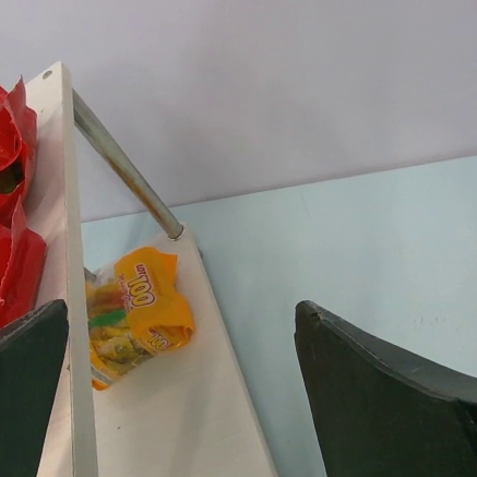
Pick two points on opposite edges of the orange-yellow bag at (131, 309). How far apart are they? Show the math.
True size ≈ 13.6 cm
Opposite edges: (118, 261), (145, 359)
Size in the image = √((145 − 118)² + (359 − 261)²) = 102 px
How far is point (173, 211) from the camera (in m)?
0.78
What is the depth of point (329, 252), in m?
0.58
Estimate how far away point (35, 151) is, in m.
0.35
